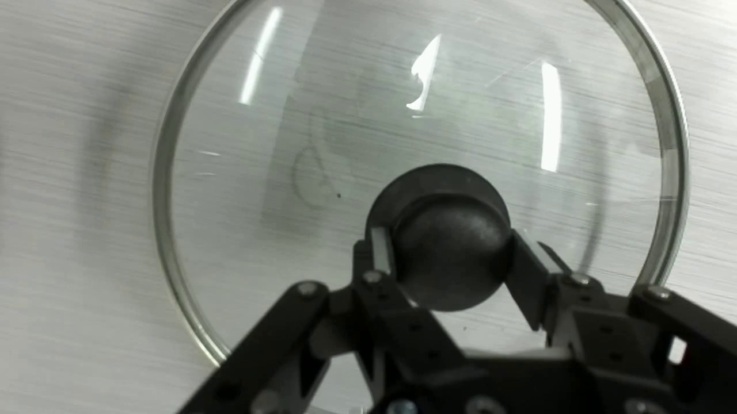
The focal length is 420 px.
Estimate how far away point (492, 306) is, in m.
0.279
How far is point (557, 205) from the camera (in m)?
0.260
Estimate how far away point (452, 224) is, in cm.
15.3
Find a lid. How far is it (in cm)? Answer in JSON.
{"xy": [341, 92], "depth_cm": 23.9}
